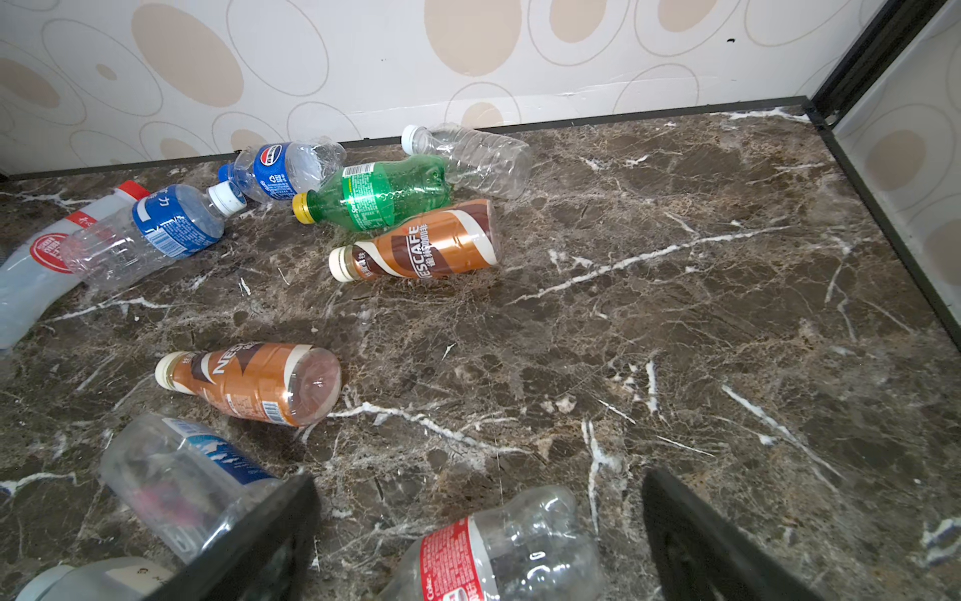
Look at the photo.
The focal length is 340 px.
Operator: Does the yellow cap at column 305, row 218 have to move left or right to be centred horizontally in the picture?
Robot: right
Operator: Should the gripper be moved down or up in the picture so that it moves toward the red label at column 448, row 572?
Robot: down
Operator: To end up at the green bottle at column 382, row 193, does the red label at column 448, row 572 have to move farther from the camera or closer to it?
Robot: farther
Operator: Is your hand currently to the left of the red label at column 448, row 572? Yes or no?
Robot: no
